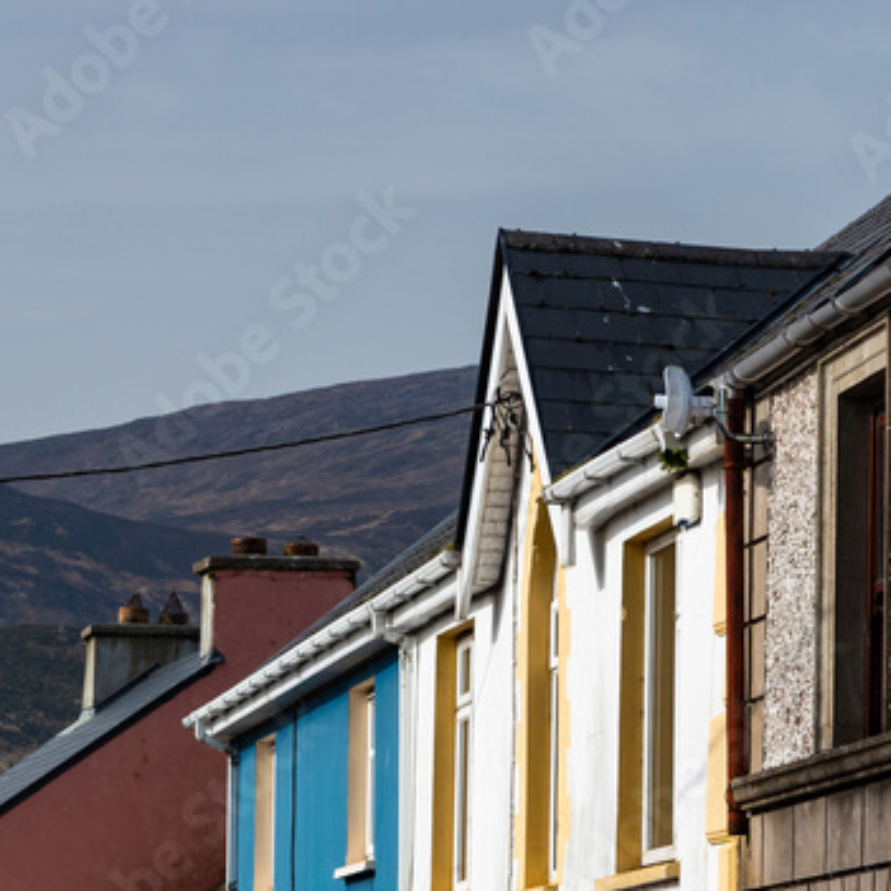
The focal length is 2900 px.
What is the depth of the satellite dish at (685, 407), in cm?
1330.5
